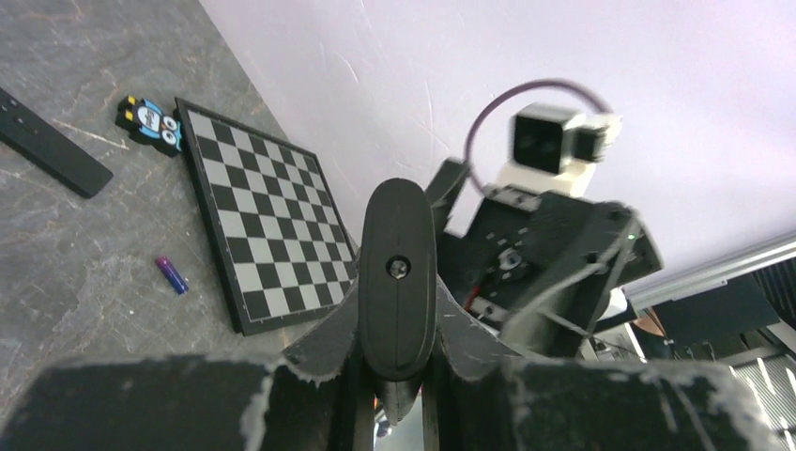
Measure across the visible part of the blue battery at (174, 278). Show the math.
Real span ≈ 4.4 cm
Endpoints: (159, 257), (185, 292)
Apparent span = √((185 − 159)² + (292 − 257)²) = 44 px
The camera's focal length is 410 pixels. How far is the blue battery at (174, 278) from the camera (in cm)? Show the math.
Depth = focal length × real span / apparent span = 410 × 4.4 / 44 = 41.0 cm
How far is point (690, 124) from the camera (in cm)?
68.8
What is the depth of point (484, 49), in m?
0.699
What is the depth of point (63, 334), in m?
0.313
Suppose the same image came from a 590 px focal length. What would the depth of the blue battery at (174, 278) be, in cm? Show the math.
Depth = focal length × real span / apparent span = 590 × 4.4 / 44 = 59.0 cm
